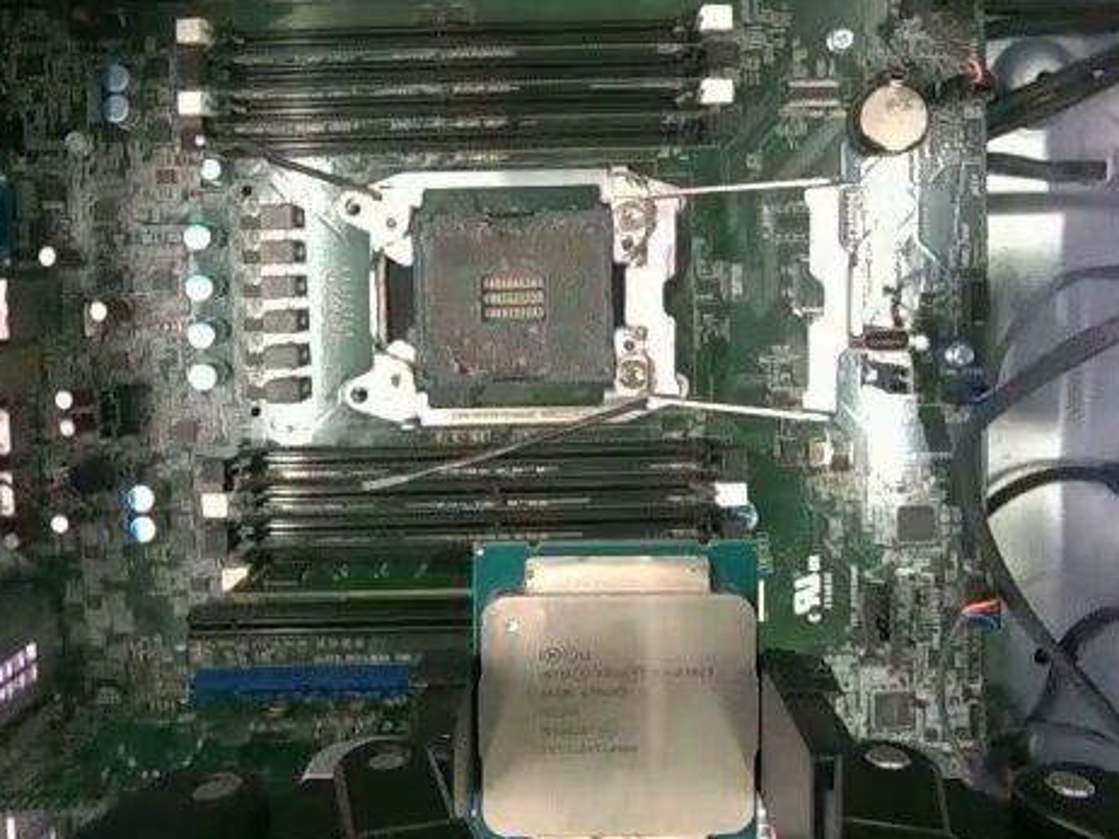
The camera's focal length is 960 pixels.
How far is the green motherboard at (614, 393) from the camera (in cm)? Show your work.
Actual span ~ 28.9 cm
Endpoints: (15, 409), (979, 384)
Span in the image = sqrt((979 - 15)**2 + (409 - 384)**2) = 964 px
Depth = focal length * actual span / span in the image = 960 * 28.9 / 964 = 28.8 cm
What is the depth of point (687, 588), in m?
0.149
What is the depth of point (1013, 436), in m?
0.308
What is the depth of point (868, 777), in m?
0.106
